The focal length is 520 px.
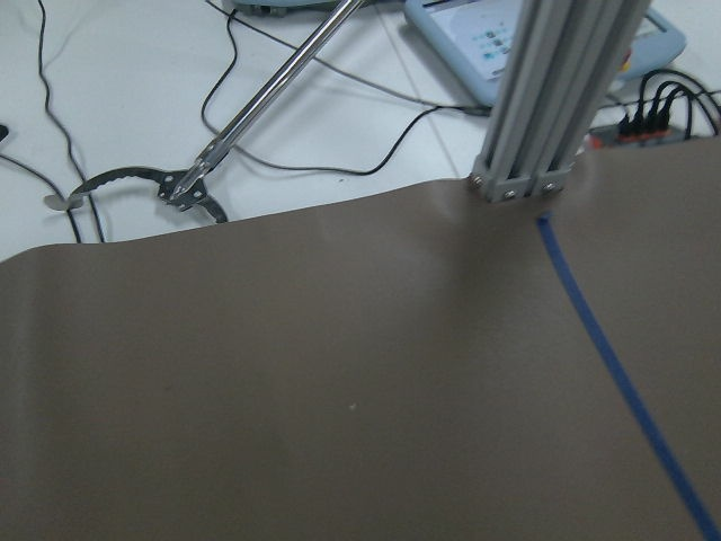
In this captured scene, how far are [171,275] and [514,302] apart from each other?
237mm

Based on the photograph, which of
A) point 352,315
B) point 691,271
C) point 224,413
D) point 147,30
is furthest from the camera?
point 147,30

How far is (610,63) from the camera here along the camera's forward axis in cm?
30.8

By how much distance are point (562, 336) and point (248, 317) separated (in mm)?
209

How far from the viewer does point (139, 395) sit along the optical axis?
1.049ft

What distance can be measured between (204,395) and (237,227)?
127mm

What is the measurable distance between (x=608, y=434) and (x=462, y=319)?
110 millimetres

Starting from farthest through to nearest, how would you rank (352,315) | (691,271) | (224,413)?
(691,271) > (352,315) > (224,413)

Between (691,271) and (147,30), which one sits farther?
(147,30)

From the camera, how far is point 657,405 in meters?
0.323

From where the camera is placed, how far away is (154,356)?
332 mm

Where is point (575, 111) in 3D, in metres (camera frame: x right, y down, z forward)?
(0.138, -0.104, 0.336)

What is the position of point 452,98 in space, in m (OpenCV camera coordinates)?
(0.109, -0.208, 0.624)

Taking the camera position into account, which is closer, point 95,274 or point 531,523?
point 531,523

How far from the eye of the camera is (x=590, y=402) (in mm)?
323

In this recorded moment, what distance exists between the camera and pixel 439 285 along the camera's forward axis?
363 millimetres

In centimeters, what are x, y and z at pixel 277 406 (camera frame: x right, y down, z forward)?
(-5.0, 8.1, 31.8)

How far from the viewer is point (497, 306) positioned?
0.357 m

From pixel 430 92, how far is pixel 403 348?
1.304ft

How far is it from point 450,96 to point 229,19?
316 mm

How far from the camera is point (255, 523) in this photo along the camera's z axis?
0.934ft

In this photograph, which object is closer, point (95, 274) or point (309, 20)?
point (95, 274)

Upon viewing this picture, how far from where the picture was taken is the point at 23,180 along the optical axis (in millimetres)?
538
